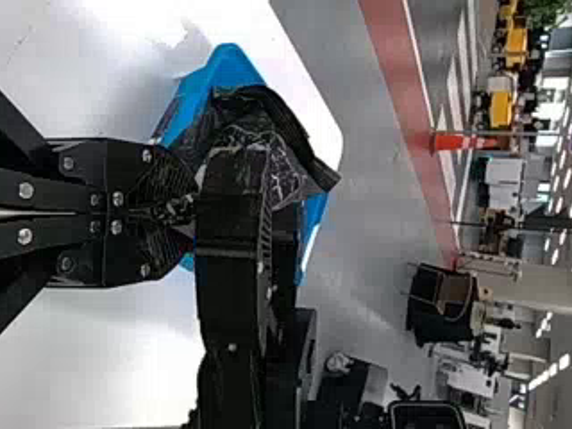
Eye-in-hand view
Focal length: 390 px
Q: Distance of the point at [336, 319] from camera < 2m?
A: no
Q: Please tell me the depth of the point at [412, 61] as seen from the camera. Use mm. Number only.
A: 3731
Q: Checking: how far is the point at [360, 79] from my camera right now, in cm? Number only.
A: 274.3
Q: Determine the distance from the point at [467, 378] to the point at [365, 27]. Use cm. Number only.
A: 402.6
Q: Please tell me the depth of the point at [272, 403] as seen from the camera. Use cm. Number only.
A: 20.0
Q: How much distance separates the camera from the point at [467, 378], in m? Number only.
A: 4.422
